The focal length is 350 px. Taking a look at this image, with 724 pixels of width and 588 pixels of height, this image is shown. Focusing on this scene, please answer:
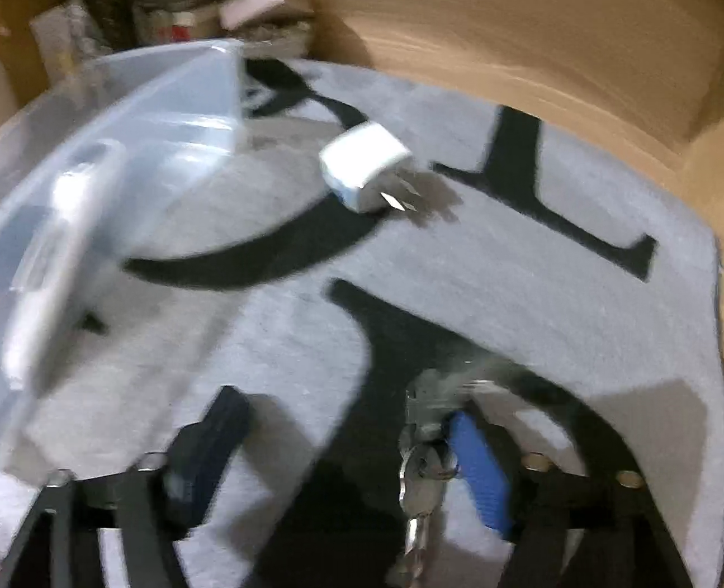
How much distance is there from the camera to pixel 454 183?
19.8 cm

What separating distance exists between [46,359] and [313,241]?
14.6 centimetres

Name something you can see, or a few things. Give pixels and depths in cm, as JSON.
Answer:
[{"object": "white plug adapter", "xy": [364, 166], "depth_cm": 15.6}]

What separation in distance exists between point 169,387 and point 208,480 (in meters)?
0.060

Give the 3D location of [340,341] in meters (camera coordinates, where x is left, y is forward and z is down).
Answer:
(0.008, 0.134, 0.019)

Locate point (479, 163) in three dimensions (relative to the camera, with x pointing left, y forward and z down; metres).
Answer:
(-0.080, 0.213, -0.088)

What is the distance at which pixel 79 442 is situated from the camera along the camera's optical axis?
0.312 feet

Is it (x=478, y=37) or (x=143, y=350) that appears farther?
(x=478, y=37)

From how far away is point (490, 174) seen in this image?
0.207m

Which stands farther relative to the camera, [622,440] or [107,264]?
[107,264]

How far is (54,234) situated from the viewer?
12.7cm

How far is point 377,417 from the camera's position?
0.117 m

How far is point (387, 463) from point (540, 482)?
0.186ft

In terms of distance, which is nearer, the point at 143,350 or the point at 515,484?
the point at 515,484

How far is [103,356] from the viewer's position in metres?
0.119

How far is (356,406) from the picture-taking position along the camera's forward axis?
0.391 feet

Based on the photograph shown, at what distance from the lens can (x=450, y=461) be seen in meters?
0.106

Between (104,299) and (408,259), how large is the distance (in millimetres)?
150
